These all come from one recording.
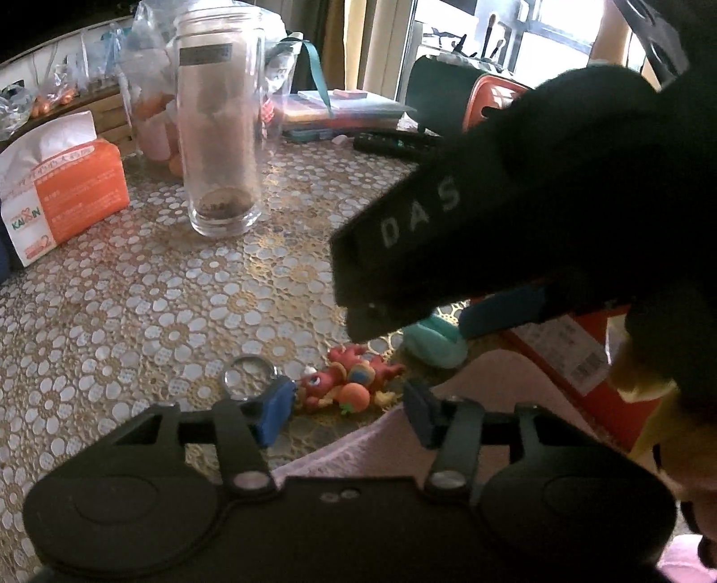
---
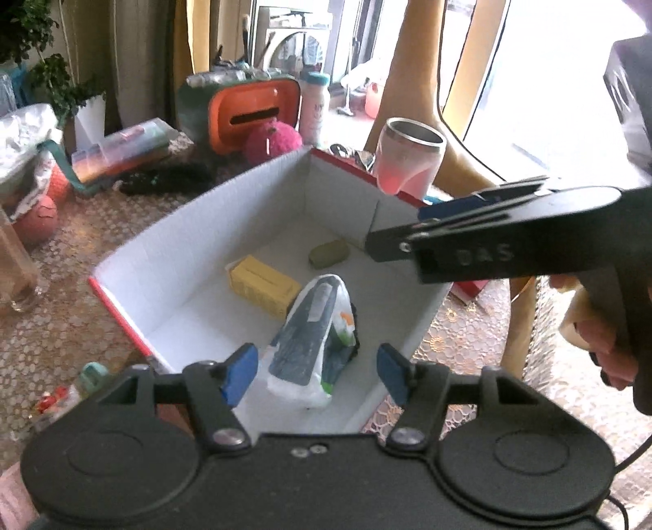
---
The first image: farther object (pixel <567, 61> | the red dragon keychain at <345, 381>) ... pixel <567, 61>
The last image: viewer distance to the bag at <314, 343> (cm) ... 22.4
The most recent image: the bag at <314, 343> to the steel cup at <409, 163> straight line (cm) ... 25.6
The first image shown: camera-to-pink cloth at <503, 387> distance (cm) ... 18.1
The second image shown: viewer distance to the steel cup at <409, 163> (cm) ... 34.9
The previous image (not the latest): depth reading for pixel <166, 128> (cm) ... 28.5
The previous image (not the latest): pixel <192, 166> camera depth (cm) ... 20.8
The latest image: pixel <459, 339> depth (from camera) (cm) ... 32.4
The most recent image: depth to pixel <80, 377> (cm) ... 20.8
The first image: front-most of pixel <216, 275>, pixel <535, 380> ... pixel <535, 380>
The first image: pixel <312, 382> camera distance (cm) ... 16.4
